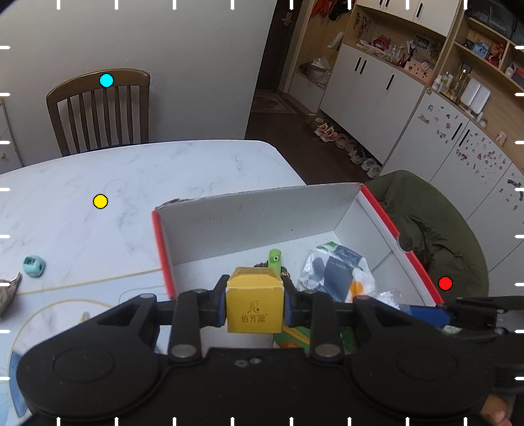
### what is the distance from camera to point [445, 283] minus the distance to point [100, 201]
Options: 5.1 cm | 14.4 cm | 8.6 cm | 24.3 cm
14.4 cm

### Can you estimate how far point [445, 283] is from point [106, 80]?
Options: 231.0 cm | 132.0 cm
132.0 cm

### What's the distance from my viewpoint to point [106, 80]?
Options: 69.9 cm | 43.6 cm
69.9 cm

